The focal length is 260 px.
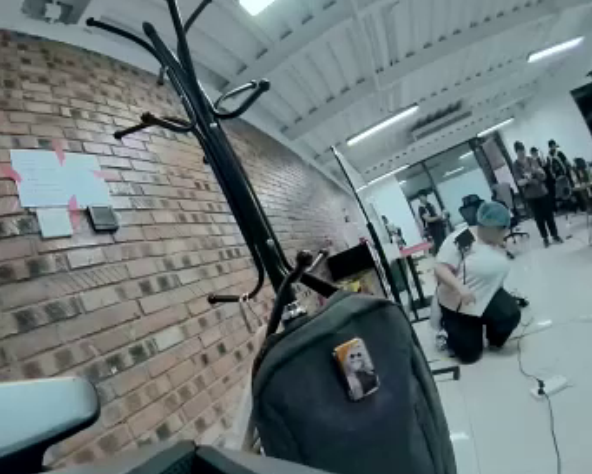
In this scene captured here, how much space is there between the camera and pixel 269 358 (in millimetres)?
307

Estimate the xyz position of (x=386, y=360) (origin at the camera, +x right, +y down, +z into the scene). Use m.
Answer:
(0.118, 0.142, 0.309)

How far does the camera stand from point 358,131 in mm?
4133

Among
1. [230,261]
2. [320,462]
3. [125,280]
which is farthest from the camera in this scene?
[230,261]

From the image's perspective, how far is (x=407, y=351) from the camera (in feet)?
1.047

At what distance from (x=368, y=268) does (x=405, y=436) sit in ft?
7.017

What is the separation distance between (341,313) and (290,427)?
0.155 m

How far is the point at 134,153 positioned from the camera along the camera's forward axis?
0.924 m

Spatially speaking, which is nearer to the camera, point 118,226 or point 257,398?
point 257,398

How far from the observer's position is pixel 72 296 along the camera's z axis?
1.548 ft

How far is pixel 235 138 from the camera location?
76.08 inches

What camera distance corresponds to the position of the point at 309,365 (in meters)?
0.299

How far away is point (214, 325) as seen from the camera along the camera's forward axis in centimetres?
88.5

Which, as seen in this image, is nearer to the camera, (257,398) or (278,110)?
(257,398)

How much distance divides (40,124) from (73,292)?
1.973 ft

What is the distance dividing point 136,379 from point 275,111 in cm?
327.4

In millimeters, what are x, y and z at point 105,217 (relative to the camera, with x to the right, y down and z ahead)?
(-555, -91, 666)

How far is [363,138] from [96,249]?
154.82 inches

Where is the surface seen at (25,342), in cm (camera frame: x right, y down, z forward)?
(-55.4, 18.9, 32.1)

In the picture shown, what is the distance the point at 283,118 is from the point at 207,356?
3.258 metres

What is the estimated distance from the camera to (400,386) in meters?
0.297

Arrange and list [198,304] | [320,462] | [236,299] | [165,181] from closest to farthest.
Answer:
[320,462]
[236,299]
[198,304]
[165,181]
